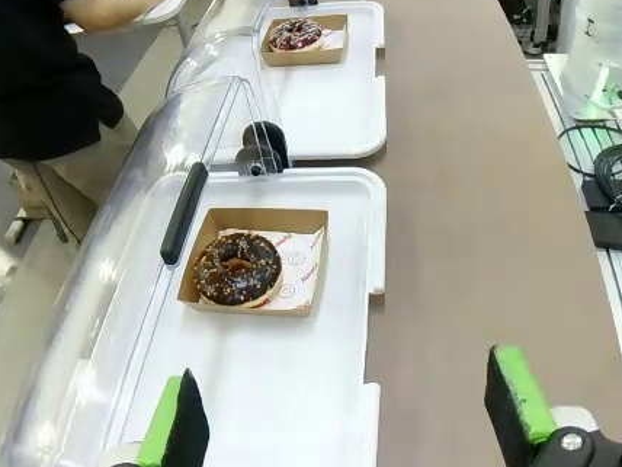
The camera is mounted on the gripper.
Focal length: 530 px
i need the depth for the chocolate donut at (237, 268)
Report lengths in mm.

Roughly 549 millimeters.

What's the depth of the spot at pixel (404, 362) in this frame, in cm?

Roughly 49.2 centimeters.

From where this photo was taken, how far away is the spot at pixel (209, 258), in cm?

Roughly 55.0 centimeters.

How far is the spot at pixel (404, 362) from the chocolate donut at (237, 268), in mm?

Roughly 197 millimeters.

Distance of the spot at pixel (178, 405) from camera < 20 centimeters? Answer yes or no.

Yes.

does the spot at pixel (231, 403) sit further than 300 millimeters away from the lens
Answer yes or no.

Yes.

